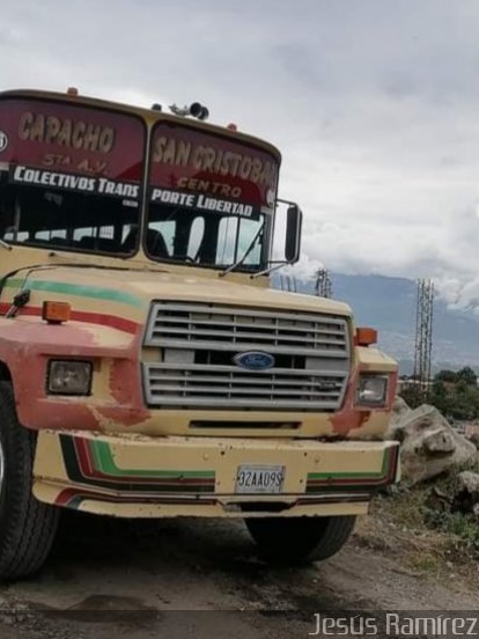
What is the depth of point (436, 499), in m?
6.988
